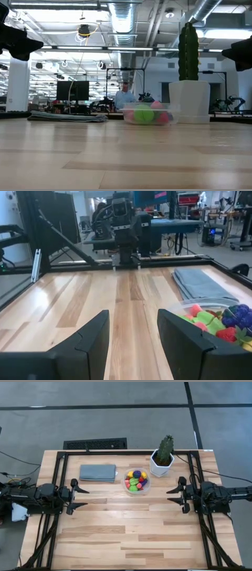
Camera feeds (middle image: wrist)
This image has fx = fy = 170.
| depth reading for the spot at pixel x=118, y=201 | 0.544 m |
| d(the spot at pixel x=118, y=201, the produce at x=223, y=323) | 0.455 m |
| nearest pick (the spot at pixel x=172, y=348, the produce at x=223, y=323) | the spot at pixel x=172, y=348 |
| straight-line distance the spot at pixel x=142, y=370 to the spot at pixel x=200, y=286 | 0.352 m |
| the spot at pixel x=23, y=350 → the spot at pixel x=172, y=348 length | 0.339 m |
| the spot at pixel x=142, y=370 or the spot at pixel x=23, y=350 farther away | the spot at pixel x=23, y=350 |
